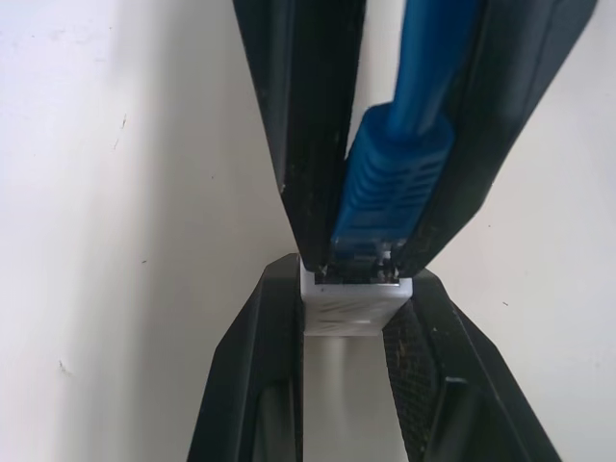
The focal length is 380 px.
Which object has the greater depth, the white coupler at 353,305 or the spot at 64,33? The spot at 64,33.
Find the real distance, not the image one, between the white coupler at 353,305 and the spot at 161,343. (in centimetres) 5.4 centimeters.
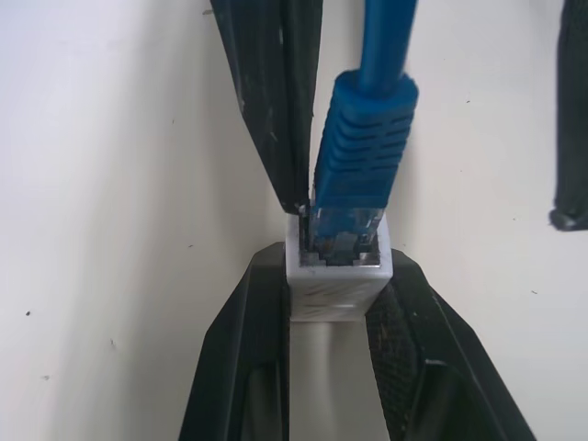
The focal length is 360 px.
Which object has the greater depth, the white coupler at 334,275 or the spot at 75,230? The spot at 75,230.
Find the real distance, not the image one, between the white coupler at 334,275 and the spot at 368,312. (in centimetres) 2.0 centimeters.
